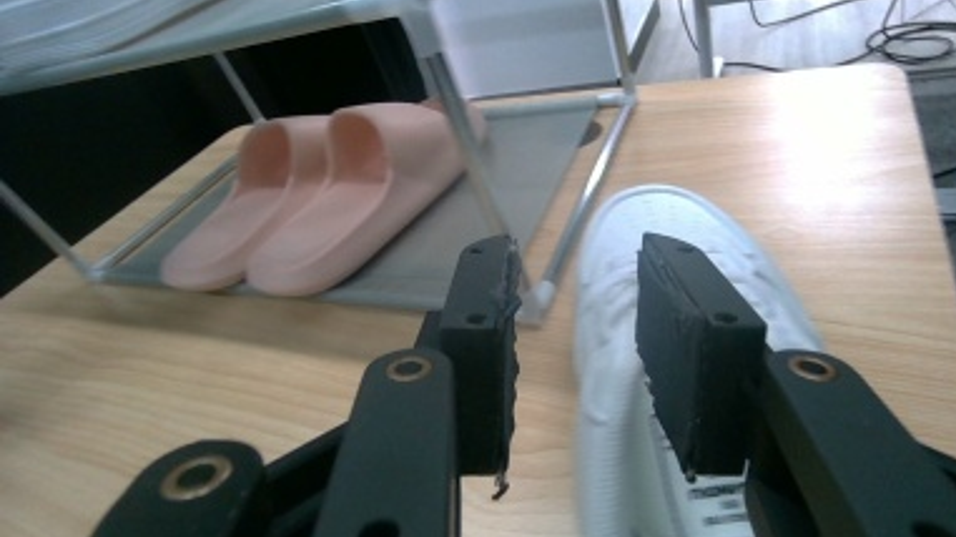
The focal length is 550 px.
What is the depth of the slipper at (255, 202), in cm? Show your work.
Physical size ≈ 17.0 cm
Edge pixels: (198, 290), (313, 116)
Size in the image = √((313 - 198)² + (290 - 116)²) = 209 px
Depth = focal length · physical size / size in the image = 550 · 17.0 / 209 = 44.7 cm
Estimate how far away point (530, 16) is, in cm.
177.5
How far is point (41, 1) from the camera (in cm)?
32.1
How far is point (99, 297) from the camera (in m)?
0.496
